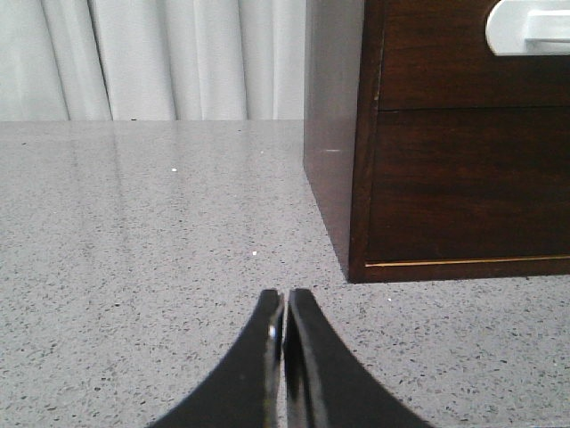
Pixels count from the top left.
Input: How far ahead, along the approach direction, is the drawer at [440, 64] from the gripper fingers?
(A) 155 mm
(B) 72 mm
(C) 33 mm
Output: A
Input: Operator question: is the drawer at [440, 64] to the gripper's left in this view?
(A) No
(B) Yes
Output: A
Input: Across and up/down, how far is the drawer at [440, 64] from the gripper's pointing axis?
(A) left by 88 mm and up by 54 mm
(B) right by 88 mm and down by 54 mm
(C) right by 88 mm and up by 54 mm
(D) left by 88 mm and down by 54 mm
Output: C
